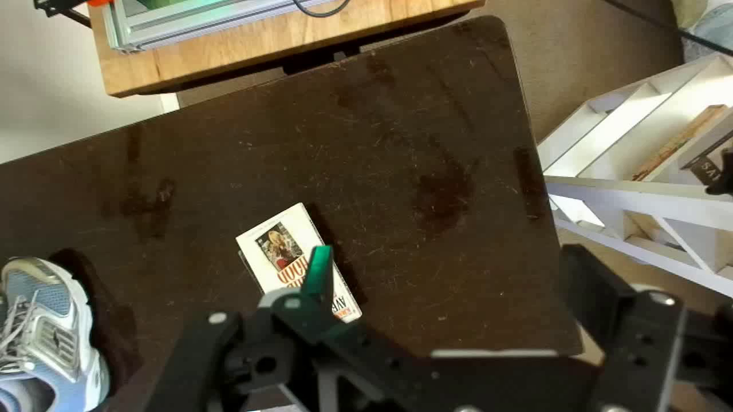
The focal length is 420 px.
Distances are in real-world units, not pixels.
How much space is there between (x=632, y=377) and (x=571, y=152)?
1.007 metres

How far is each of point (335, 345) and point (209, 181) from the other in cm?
61.4

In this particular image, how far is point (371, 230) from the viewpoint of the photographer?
2.011 ft

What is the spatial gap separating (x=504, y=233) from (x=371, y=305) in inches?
8.56

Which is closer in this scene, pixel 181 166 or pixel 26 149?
pixel 181 166

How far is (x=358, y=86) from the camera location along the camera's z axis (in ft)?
1.970

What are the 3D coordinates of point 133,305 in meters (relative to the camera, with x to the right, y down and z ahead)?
(-0.386, 0.159, 0.689)

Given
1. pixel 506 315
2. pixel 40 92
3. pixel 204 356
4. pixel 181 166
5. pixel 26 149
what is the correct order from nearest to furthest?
pixel 204 356 < pixel 506 315 < pixel 181 166 < pixel 26 149 < pixel 40 92

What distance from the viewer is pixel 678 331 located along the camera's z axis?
9.7 centimetres

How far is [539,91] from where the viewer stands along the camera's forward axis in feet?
4.375

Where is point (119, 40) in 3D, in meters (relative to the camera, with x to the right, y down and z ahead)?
(-0.381, -0.258, 0.641)

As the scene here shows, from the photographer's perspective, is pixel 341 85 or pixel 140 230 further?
pixel 140 230

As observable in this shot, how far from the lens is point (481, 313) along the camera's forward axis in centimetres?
59.8

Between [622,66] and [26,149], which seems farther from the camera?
[622,66]

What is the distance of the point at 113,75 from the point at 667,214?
0.826 metres

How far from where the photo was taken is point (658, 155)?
0.713m

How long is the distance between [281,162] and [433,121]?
23.1 centimetres

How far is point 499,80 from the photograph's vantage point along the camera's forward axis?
567 mm

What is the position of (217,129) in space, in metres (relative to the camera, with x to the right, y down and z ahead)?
(-0.232, -0.122, 0.641)

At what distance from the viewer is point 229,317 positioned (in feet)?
0.356

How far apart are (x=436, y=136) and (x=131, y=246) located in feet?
1.694

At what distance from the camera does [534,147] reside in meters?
0.567

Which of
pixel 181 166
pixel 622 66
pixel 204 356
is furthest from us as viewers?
pixel 622 66
